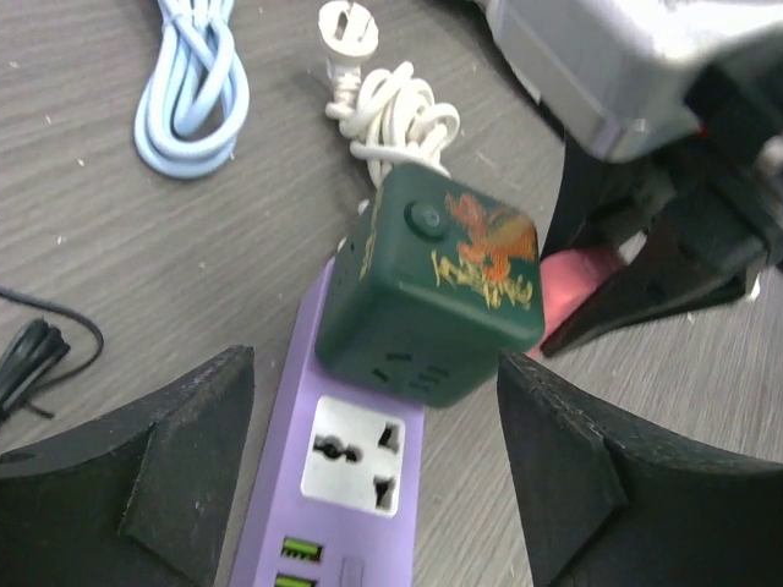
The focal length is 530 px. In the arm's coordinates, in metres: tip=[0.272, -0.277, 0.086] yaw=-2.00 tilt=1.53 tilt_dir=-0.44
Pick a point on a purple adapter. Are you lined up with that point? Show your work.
Purple adapter: at (328, 537)
Going straight down, the gripper lands at: (375, 359)
Offset right in the picture ≈ 0.002 m
Offset up in the picture ≈ -0.038 m
Picture right, in the arm's axes = (cos(yaw), sin(yaw)) = (cos(-2.00), sin(-2.00)) = (-0.416, -0.909)
Picture up, in the arm's axes = (-sin(yaw), cos(yaw)) = (0.909, -0.416)
Move = offset right · picture right + offset up · picture up = 0.002 · (-0.416, -0.909) + (-0.038) · (0.909, -0.416) = (-0.035, 0.014) m
Goal = tip + move = (0.272, -0.277) + (-0.035, 0.014) = (0.237, -0.263) m
Length of the move = √((-0.035)² + 0.014²) = 0.038 m
Lined up (within 0.02 m)? 0.038 ≥ 0.02, so no
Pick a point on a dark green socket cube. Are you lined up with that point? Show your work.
Dark green socket cube: at (432, 306)
Going straight down, the gripper lands at: (375, 359)
Offset right in the picture ≈ 0.011 m
Offset up in the picture ≈ 0.010 m
Picture right, in the arm's axes = (cos(yaw), sin(yaw)) = (cos(-2.00), sin(-2.00)) = (-0.416, -0.909)
Picture up, in the arm's axes = (-sin(yaw), cos(yaw)) = (0.909, -0.416)
Move = offset right · picture right + offset up · picture up = 0.011 · (-0.416, -0.909) + 0.010 · (0.909, -0.416) = (0.005, -0.014) m
Goal = tip + move = (0.272, -0.277) + (0.005, -0.014) = (0.277, -0.291) m
Length of the move = √(0.005² + (-0.014)²) = 0.015 m
Lined up (within 0.02 m)? 0.015 < 0.02, so yes
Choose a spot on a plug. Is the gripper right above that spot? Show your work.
Plug: at (343, 36)
Going straight down, the gripper lands at: (375, 359)
Offset right in the picture ≈ -0.015 m
Offset up in the picture ≈ 0.204 m
Picture right, in the arm's axes = (cos(yaw), sin(yaw)) = (cos(-2.00), sin(-2.00)) = (-0.416, -0.909)
Picture up, in the arm's axes = (-sin(yaw), cos(yaw)) = (0.909, -0.416)
Move = offset right · picture right + offset up · picture up = -0.015 · (-0.416, -0.909) + 0.204 · (0.909, -0.416) = (0.192, -0.071) m
Goal = tip + move = (0.272, -0.277) + (0.192, -0.071) = (0.464, -0.348) m
Length of the move = √(0.192² + (-0.071)²) = 0.205 m
Lined up (within 0.02 m)? 0.205 ≥ 0.02, so no
